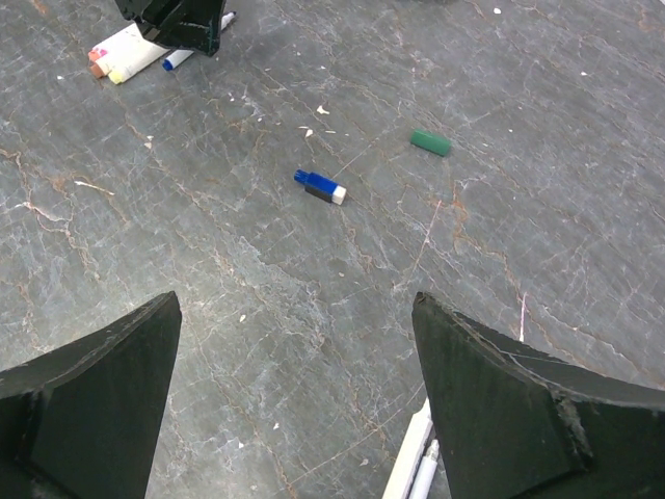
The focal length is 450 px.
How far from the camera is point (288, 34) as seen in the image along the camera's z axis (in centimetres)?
40.1

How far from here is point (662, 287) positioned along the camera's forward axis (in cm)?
33.2

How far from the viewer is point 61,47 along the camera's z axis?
1.249ft

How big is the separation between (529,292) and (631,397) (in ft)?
0.889

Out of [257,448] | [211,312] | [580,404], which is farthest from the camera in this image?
[211,312]

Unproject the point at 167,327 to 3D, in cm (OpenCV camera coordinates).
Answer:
(-4.9, 2.3, 13.0)

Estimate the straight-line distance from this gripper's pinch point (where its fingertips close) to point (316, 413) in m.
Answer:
0.158

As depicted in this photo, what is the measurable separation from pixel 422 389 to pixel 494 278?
0.313 ft

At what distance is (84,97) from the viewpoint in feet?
1.187

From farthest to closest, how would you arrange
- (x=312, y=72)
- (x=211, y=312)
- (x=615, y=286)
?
1. (x=312, y=72)
2. (x=615, y=286)
3. (x=211, y=312)

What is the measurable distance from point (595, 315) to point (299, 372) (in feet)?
0.682

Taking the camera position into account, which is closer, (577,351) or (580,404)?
(580,404)

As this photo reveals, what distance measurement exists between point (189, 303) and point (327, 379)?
4.21 inches

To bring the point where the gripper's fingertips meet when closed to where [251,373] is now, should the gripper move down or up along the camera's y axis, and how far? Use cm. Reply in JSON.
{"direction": "down", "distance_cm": 6.3}

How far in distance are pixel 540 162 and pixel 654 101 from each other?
0.126 meters

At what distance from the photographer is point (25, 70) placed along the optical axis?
0.368 m

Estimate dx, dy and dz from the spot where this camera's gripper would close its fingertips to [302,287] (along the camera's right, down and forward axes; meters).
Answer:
(-0.009, 0.009, 0.164)

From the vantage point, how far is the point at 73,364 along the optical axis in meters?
0.083

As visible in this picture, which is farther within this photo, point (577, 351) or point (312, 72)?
point (312, 72)

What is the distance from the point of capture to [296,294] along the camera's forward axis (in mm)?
310

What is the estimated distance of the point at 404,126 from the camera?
37.1 centimetres

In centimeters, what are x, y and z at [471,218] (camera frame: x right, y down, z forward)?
(10.3, -2.3, 34.3)

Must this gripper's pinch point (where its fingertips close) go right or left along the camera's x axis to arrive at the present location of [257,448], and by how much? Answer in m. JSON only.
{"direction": "left", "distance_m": 0.034}

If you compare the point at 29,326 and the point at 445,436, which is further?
the point at 29,326

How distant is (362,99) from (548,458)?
0.346m

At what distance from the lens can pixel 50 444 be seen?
0.069 meters

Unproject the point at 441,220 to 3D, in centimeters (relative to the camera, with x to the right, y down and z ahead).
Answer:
(8.0, -2.1, 34.0)
